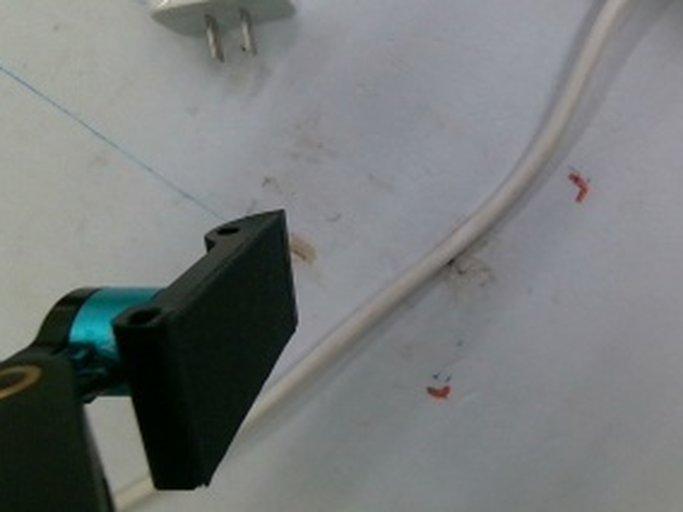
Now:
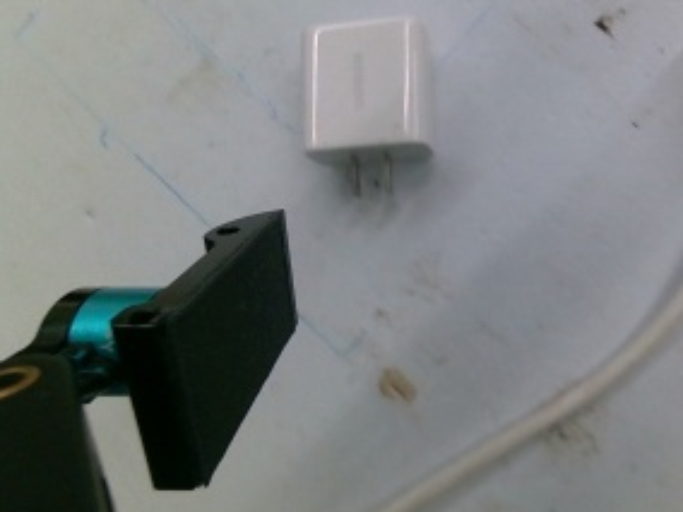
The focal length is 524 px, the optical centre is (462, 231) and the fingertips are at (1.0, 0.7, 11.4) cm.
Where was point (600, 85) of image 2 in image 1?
out of view
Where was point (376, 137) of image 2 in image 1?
out of view
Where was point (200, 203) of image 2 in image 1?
[58, 93]
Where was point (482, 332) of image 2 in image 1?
[371, 185]
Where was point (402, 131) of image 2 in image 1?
out of view
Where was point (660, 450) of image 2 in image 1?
[551, 271]
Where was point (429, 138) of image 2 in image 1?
out of view
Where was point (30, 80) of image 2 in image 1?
out of view
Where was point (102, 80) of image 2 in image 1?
out of view
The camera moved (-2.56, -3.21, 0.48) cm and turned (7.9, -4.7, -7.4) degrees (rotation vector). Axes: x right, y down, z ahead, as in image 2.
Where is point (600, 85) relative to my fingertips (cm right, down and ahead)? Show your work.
In image 1: out of view, so can't triangulate
Estimated depth ≈ 20.7 cm
Right of the camera = (x - centre x) × depth / focal length = (600 - 462) × 20.7 / 524 = 5.5 cm
Down from the camera = (y - centre y) × depth / focal length = (85 - 231) × 20.7 / 524 = -5.8 cm
Offset = (right, down, depth) - fingertips = (5.5, -5.8, 20.7) - (1.0, 0.7, 11.4) = (4.5, -6.5, 9.3) cm
Is that point where the fingertips would close? no
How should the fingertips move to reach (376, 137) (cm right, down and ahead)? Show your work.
In image 1: out of view, so can't triangulate
Estimated depth ≈ 18.8 cm
Right of the camera = (x - centre x) × depth / focal length = (376 - 462) × 18.8 / 524 = -3.1 cm
Down from the camera = (y - centre y) × depth / focal length = (137 - 231) × 18.8 / 524 = -3.4 cm
Offset = (right, down, depth) - fingertips = (-3.1, -3.4, 18.8) - (1.0, 0.7, 11.4) = (-4.1, -4.1, 7.4) cm
Is that point where the fingertips would close? no
